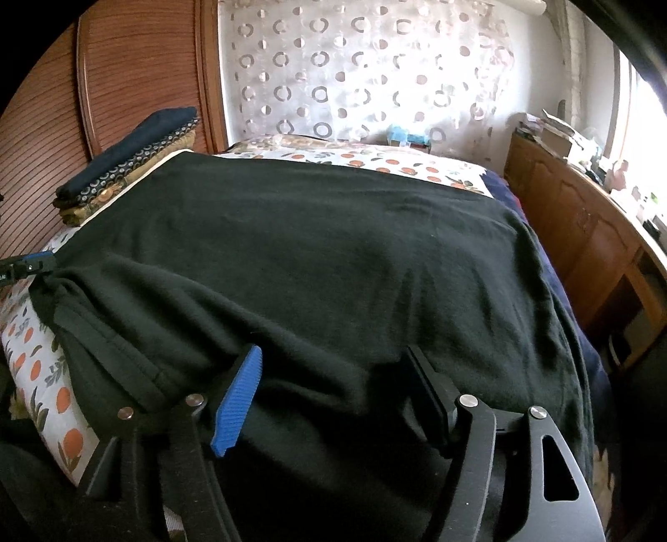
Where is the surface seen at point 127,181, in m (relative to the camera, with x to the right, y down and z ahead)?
(-0.277, -0.137, 0.244)

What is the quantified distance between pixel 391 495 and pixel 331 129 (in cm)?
198.8

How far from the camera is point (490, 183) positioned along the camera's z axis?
0.89m

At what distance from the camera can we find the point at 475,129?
1.39 m

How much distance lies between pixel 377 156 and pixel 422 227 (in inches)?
39.06

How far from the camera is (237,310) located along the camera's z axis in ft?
0.36

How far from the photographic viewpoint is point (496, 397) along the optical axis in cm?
9.0

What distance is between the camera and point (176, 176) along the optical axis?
217 mm

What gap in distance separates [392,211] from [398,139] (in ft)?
5.35

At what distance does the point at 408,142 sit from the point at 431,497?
177.8 cm

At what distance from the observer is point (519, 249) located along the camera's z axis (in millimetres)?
161

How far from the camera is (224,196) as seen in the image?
0.615ft

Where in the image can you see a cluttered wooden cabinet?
[584, 233]

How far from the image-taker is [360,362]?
0.10 m

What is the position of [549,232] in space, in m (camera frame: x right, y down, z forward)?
(1.156, -0.284, 1.034)

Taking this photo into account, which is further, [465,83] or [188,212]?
[465,83]

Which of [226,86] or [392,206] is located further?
[226,86]
